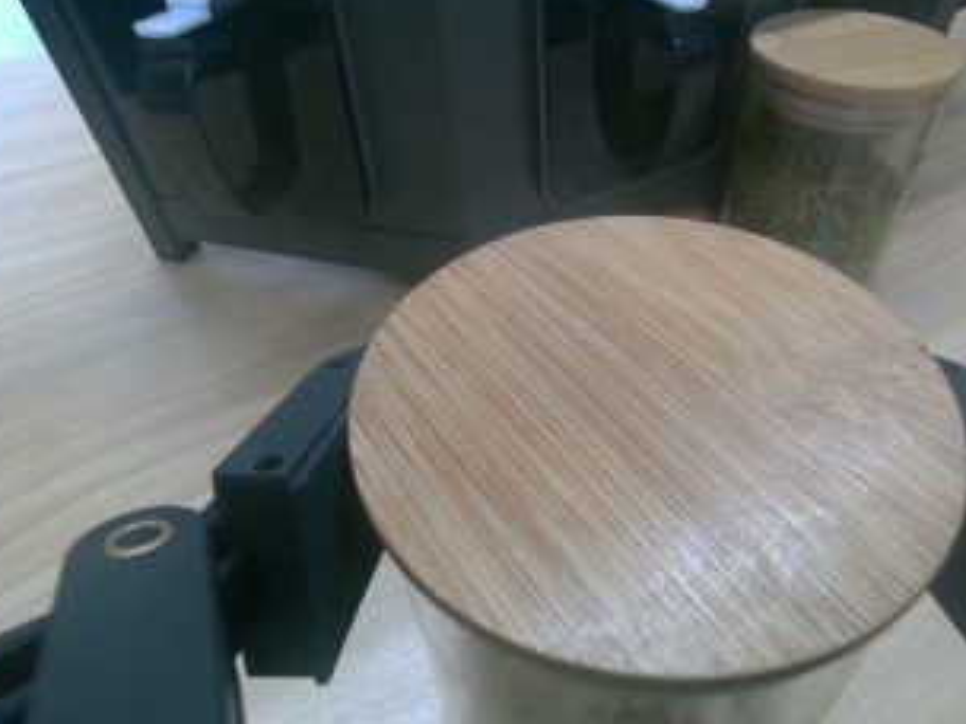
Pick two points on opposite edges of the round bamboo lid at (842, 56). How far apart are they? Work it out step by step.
Physical size ~ 5.6 cm
Edges: (750, 46), (961, 70)
Apparent size = sqrt((961 - 750)**2 + (70 - 46)**2) = 212 px
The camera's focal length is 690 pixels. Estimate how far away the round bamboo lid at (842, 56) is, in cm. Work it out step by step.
Depth = focal length * physical size / apparent size = 690 * 5.6 / 212 = 18.2 cm
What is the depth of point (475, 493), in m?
0.061
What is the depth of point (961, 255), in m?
0.246
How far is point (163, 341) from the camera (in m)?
0.216
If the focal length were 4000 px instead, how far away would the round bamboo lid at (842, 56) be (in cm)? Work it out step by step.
Depth = focal length * physical size / apparent size = 4000 * 5.6 / 212 = 105.7 cm
